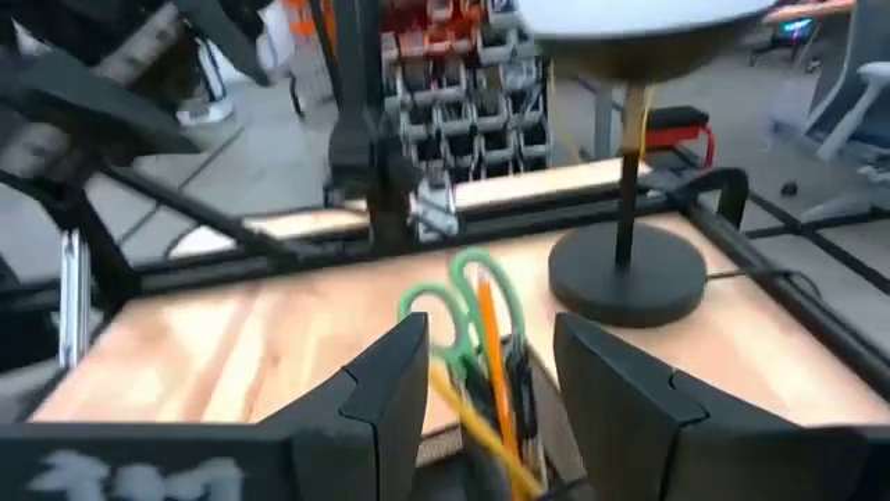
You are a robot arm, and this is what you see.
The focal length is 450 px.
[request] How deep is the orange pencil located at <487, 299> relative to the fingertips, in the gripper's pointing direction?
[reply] 13.1 cm
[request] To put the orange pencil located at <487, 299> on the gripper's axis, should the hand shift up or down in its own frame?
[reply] down
